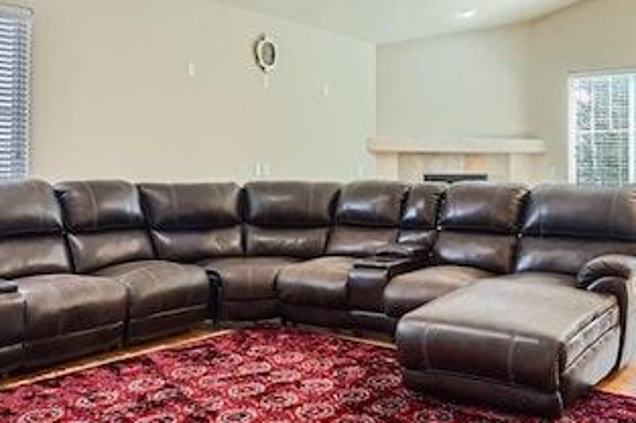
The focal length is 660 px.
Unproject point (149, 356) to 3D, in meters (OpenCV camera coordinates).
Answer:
(-0.97, 0.84, 4.05)

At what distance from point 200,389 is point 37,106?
281 centimetres

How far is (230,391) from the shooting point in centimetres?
336

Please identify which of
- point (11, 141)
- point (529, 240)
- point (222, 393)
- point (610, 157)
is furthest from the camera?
point (610, 157)

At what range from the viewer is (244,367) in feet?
12.3

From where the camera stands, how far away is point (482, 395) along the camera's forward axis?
9.60 ft

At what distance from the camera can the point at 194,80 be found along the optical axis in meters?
6.08

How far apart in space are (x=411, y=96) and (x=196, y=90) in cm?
317

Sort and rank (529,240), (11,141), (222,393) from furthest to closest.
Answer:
1. (11,141)
2. (529,240)
3. (222,393)

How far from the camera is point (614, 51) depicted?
7007mm

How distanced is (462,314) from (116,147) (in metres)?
3.58

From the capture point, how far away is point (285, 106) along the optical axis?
6.93m

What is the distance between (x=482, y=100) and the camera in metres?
7.99

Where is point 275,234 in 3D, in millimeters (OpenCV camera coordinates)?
(-321, 177, 5336)

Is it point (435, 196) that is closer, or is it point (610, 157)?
point (435, 196)

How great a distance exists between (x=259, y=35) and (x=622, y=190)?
13.1 feet

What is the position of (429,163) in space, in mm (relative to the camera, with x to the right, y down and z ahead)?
(1386, -592, 7918)

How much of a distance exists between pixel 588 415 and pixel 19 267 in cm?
337

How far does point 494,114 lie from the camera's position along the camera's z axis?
7.94m

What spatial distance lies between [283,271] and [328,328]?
500 mm

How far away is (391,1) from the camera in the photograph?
6.65m

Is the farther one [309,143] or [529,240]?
[309,143]

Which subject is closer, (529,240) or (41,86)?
(529,240)
